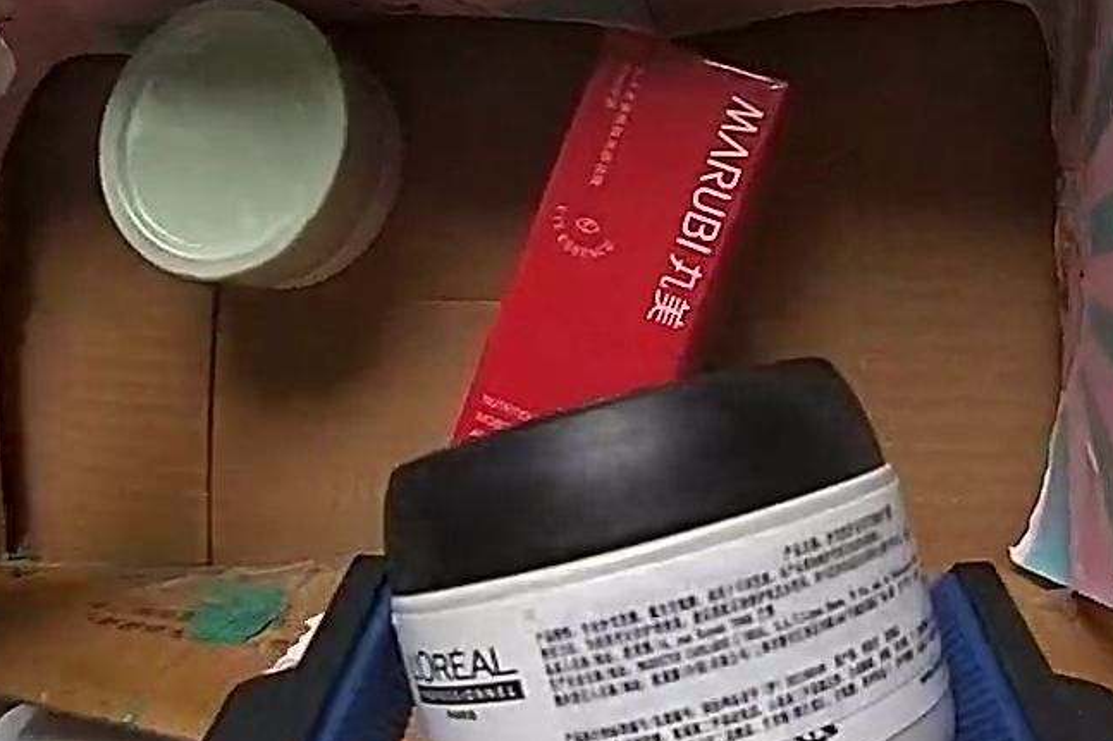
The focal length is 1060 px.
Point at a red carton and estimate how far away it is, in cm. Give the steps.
Position in the image: (670, 131)
Edges: (530, 228), (711, 294)
Apparent size = sqrt((711 - 530)**2 + (294 - 228)**2) = 193 px
Real size ~ 4.2 cm
Distance from the camera = focal length * real size / apparent size = 1060 * 4.2 / 193 = 23.1 cm
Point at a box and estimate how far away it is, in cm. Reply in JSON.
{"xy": [86, 489], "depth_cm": 26.0}
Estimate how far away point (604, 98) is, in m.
0.230
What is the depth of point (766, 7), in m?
0.245
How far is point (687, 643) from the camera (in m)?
0.089
